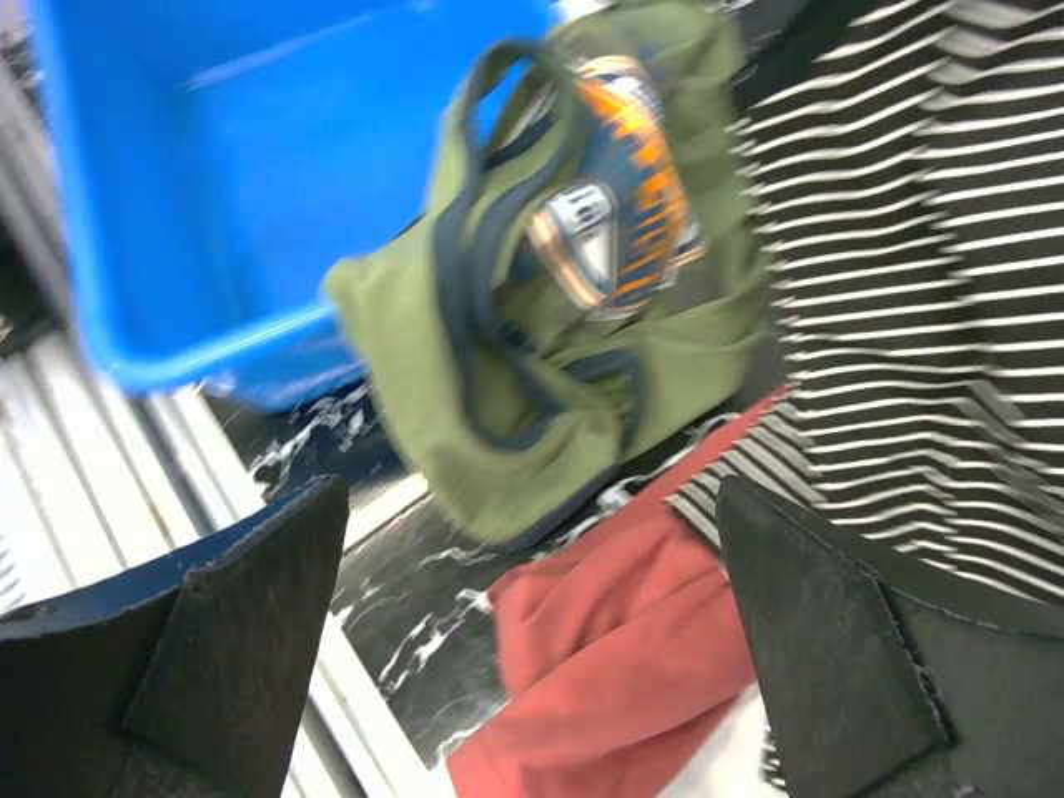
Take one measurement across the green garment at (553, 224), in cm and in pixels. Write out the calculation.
Actual size ~ 23.0 cm
Edges: (457, 97), (698, 414)
Size in pixels = sqrt((698 - 457)**2 + (414 - 97)**2) = 398 px
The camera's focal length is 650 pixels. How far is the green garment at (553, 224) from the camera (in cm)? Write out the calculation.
Distance from the camera = focal length * actual size / size in pixels = 650 * 23.0 / 398 = 37.6 cm
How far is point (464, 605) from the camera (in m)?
0.385
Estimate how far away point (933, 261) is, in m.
0.265
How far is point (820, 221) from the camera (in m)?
0.279
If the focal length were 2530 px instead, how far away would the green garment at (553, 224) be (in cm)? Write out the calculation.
Distance from the camera = focal length * actual size / size in pixels = 2530 * 23.0 / 398 = 146.2 cm
